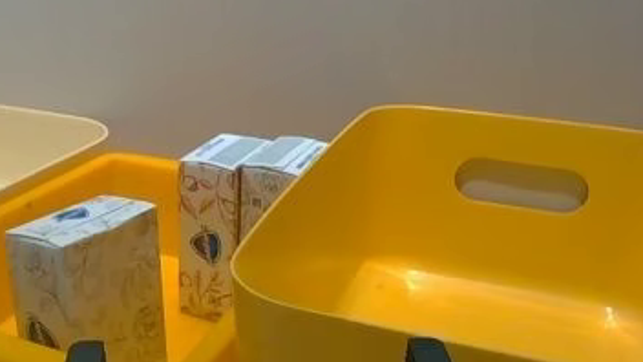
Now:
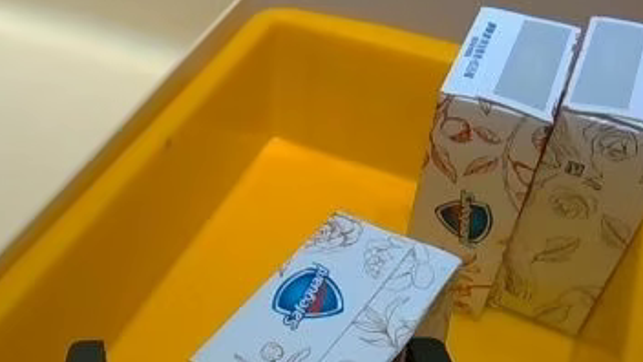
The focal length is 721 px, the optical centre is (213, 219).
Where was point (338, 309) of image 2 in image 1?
[85, 216]
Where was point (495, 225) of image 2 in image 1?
[223, 247]
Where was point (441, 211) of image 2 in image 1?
[193, 242]
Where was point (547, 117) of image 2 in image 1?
[232, 169]
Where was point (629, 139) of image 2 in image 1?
[276, 179]
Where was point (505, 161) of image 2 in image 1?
[217, 199]
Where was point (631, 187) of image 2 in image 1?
hidden
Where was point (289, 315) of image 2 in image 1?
[59, 218]
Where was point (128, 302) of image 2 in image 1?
out of view
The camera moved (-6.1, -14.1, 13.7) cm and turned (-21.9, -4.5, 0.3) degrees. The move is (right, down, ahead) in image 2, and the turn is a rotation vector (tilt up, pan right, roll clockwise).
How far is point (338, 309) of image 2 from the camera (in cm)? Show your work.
In image 1: (85, 216)
Lens distortion: small
With the camera's turn undone = (85, 216) rotated by (21.9, 4.5, -0.3) degrees = (135, -72)
Shift in y = -72 - 309 = -381 px
Pixels from centre = -72 - 219 = -291 px
Depth = (focal length * move down - pixels from centre * move ahead) / shift = (721 * (-14.1) - (-291) * 13.7) / (-381) = (-10166.1 - (-3986.7)) / (-381) = -6179.4 / (-381) = 16.2 cm
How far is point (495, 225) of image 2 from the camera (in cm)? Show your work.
In image 1: (223, 247)
Lens distortion: small
With the camera's turn undone = (223, 247) rotated by (21.9, 4.5, -0.3) degrees = (282, -40)
Shift in y = -40 - 225 = -265 px
Pixels from centre = -40 - 219 = -259 px
Depth = (focal length * move down - pixels from centre * move ahead) / shift = (721 * (-14.1) - (-259) * 13.7) / (-265) = (-10166.1 - (-3548.3)) / (-265) = -6617.8 / (-265) = 25.0 cm
